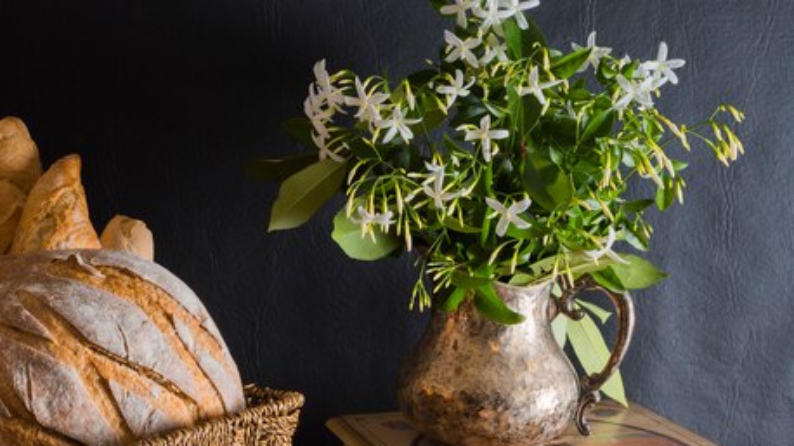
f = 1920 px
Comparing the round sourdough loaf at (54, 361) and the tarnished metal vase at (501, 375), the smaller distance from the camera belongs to the round sourdough loaf.
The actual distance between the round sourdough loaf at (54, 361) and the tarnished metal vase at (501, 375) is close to 0.4 metres.
